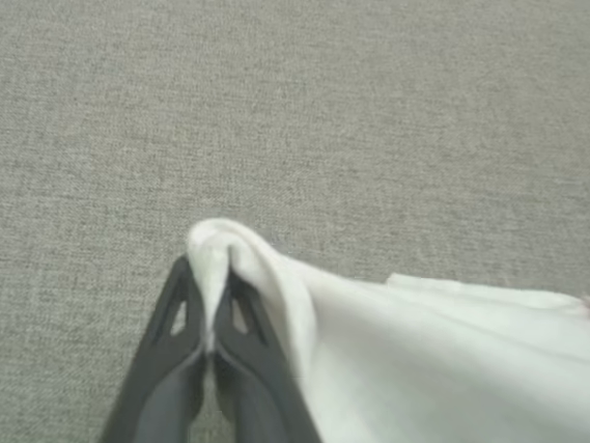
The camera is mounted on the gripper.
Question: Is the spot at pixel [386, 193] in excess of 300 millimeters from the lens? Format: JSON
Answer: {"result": false}

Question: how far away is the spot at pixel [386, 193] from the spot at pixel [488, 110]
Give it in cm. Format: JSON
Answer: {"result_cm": 7.3}

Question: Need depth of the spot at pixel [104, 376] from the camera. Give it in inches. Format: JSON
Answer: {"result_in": 4.7}

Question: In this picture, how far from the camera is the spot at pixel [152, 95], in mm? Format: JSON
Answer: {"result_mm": 186}

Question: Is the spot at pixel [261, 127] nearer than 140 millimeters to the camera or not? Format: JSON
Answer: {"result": false}

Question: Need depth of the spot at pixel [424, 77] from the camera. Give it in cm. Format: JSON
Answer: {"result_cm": 23.2}

